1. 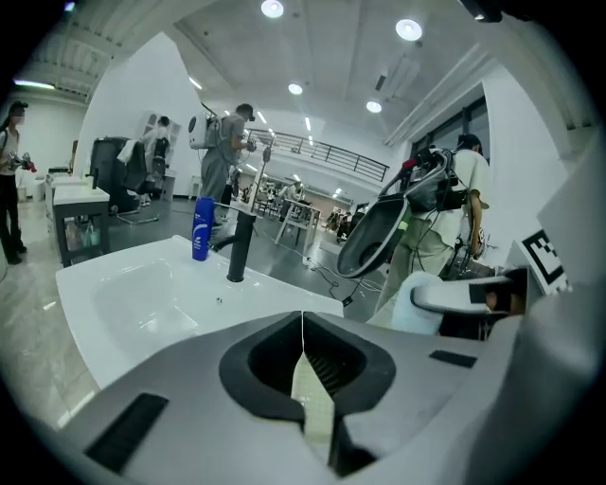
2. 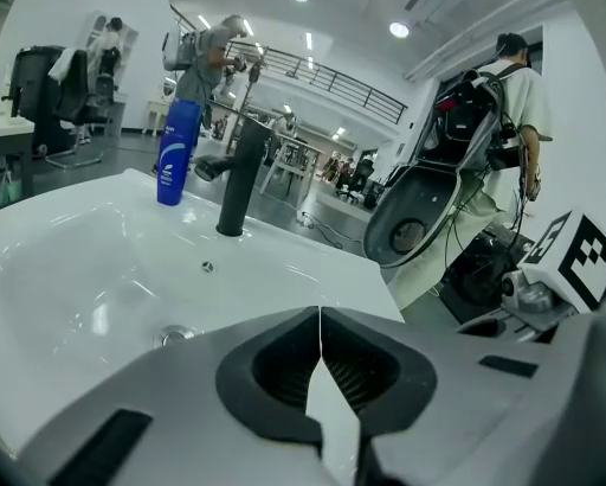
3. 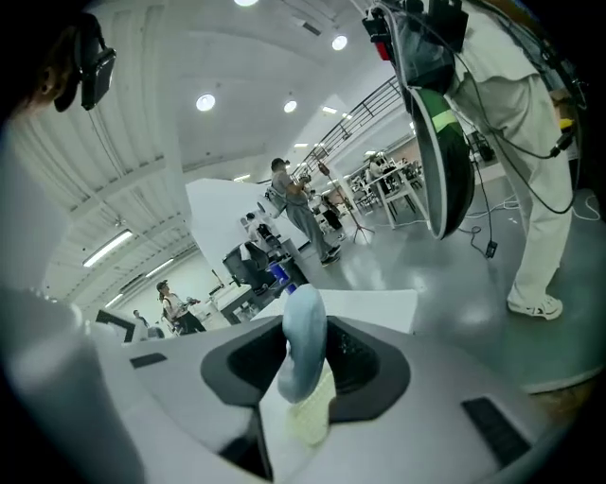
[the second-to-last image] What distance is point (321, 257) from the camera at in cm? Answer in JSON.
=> {"answer_cm": 33.0}
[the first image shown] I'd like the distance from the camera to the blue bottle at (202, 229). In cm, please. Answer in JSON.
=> {"answer_cm": 33.4}
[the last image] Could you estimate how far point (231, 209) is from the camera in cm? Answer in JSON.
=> {"answer_cm": 357.0}
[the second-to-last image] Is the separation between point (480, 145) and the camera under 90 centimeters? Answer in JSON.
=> {"answer": true}
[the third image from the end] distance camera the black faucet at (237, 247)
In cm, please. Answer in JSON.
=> {"answer_cm": 31.7}
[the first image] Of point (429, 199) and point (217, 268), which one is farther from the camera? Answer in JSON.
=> {"answer": "point (429, 199)"}
